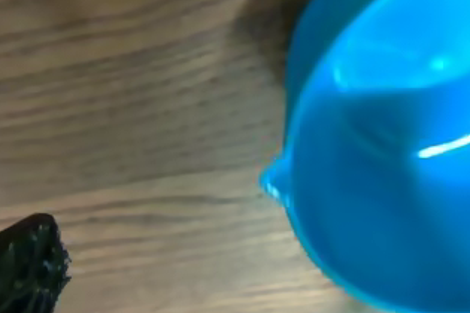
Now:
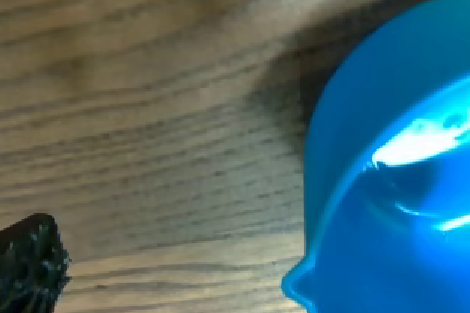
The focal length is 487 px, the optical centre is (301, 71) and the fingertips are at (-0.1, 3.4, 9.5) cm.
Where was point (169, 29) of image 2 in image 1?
out of view
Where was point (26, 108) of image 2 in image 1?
[15, 35]
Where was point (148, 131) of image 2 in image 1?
[133, 60]
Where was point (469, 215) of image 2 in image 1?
[450, 143]
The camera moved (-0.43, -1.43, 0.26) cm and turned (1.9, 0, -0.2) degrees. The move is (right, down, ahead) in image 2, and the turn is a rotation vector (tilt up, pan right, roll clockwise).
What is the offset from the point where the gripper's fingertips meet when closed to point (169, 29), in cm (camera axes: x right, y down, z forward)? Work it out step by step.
In image 1: out of view, so can't triangulate
Estimated depth ≈ 11.0 cm
Right of the camera = (x − centre x) × depth ÷ focal length = (169 − 301) × 11.0 ÷ 487 = -3.0 cm
Down from the camera = (y − centre y) × depth ÷ focal length = (29 − 71) × 11.0 ÷ 487 = -0.9 cm
Offset = (right, down, depth) − fingertips = (-3.0, -0.9, 11.0) − (-0.1, 3.4, 9.5) = (-2.9, -4.3, 1.5) cm
Is that point where the fingertips would close? no
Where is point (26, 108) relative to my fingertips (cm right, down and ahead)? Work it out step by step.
In image 1: (15, 35)
Lens distortion: small
With the camera's turn undone = (15, 35) rotated by (-1.9, 0, 0.2) degrees = (16, 50)
Shift in y = 50 − 108 = -58 px
Pixels from centre = 50 − 71 = -21 px
Depth = (focal length × move down − pixels from centre × move ahead) ÷ shift = (487 × (-1.43) − (-21) × 0.26) ÷ (-58) = (-696.41 − (-5.46)) ÷ (-58) = -690.95 ÷ (-58) = 11.9 cm
Right of the camera = (x − centre x) × depth ÷ focal length = (26 − 301) × 11.9 ÷ 487 = -6.7 cm
Down from the camera = (y − centre y) × depth ÷ focal length = (108 − 71) × 11.9 ÷ 487 = 0.9 cm
Offset = (right, down, depth) − fingertips = (-6.7, 0.9, 11.9) − (-0.1, 3.4, 9.5) = (-6.6, -2.5, 2.4) cm
Is that point where the fingertips would close? no
